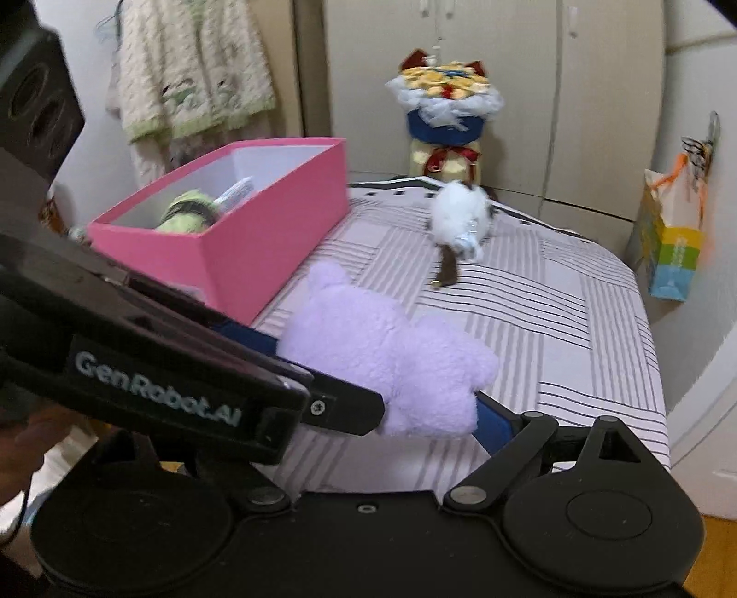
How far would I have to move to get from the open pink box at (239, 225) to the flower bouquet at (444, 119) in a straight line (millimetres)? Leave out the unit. 606
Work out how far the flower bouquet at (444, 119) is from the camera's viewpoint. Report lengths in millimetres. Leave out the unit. 658
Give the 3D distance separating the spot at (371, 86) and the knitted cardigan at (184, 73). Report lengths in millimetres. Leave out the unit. 588
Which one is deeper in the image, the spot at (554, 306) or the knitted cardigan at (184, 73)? knitted cardigan at (184, 73)
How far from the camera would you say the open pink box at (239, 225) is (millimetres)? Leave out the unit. 262
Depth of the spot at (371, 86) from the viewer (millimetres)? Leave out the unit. 884
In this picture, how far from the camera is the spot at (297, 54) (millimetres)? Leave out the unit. 688
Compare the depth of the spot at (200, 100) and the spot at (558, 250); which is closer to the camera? spot at (558, 250)
